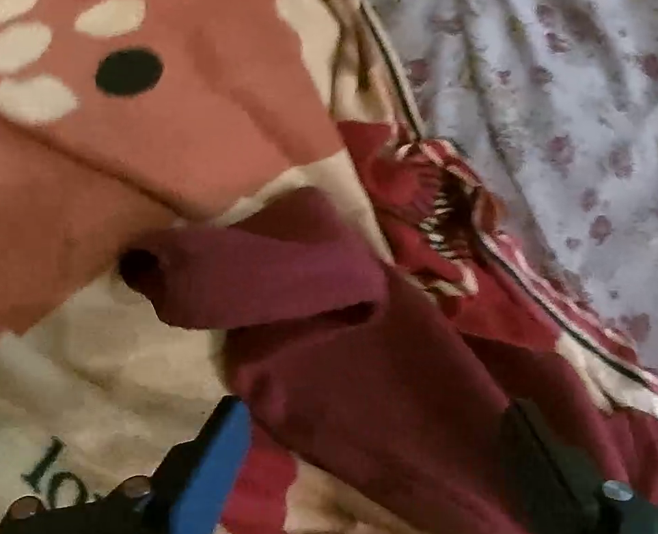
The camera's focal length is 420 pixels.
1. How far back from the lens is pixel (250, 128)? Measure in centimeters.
~19.6 cm
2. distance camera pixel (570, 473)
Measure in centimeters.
~6.8 cm
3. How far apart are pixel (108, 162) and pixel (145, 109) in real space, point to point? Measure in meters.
~0.031 m
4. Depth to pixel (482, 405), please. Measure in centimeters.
~17.4 cm
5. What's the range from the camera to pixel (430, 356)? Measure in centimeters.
~18.5 cm
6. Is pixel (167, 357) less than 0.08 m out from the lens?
no
